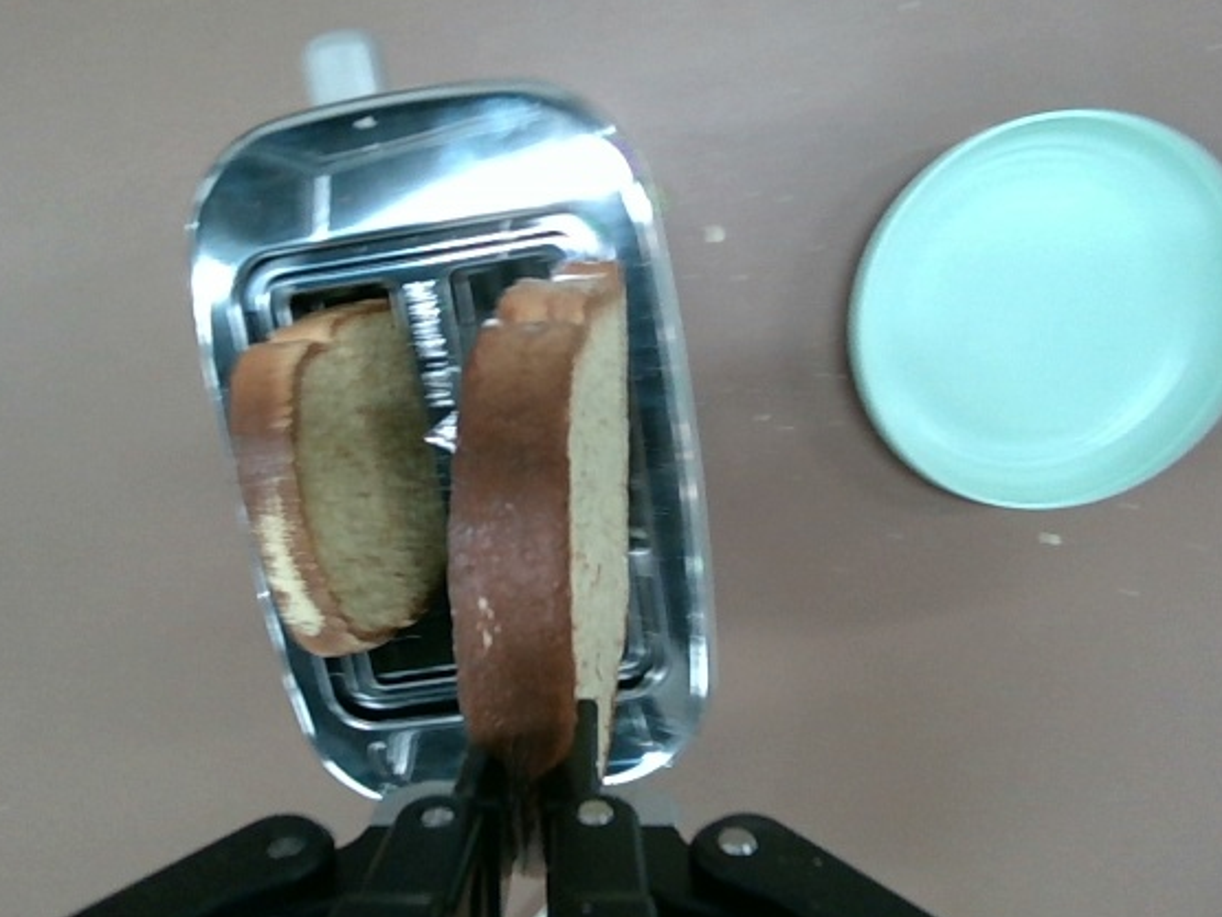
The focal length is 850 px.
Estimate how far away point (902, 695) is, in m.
0.500
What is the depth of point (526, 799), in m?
0.138
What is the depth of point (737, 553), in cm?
48.3
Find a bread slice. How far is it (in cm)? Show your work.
Pixel: (335, 471)
Endpoints: (305, 320), (374, 645)
Apparent size = sqrt((374 - 305)^2 + (645 - 320)^2) = 332 px
True size: about 10.4 cm
Depth = focal length * true size / apparent size = 850 * 10.4 / 332 = 26.6 cm
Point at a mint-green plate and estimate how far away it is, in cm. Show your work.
Pixel: (1058, 304)
Endpoints: (1058, 113), (1058, 504)
Apparent size = 504 - 113 = 391 px
True size: about 20.0 cm
Depth = focal length * true size / apparent size = 850 * 20.0 / 391 = 43.5 cm
